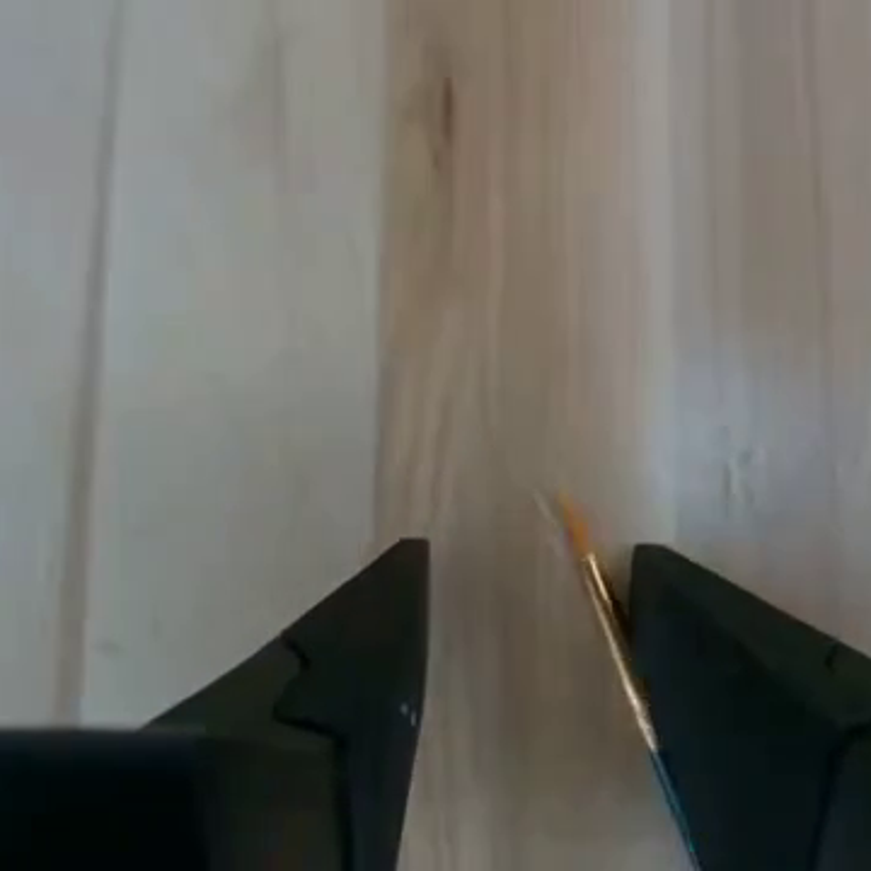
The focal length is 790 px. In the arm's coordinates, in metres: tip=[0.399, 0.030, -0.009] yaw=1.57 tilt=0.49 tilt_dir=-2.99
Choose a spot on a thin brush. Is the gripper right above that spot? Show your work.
Thin brush: at (606, 603)
Going straight down, the gripper lands at: (532, 572)
Error right in the picture: about 0.010 m
Error up in the picture: about -0.004 m
Picture right, in the arm's axes = (cos(yaw), sin(yaw)) = (cos(1.57), sin(1.57)) = (0.001, 1.000)
Picture up, in the arm's axes = (-sin(yaw), cos(yaw)) = (-1.000, 0.001)
Move = error right * picture right + error up * picture up = 0.010 * (0.001, 1.000) + (-0.004) * (-1.000, 0.001) = (0.004, 0.010) m
Goal = tip + move = (0.399, 0.030) + (0.004, 0.010) = (0.403, 0.040) m
Length of the move = sqrt(0.004^2 + 0.010^2) = 0.011 m
Lined up (within 0.02 m)? 0.011 < 0.02, so yes
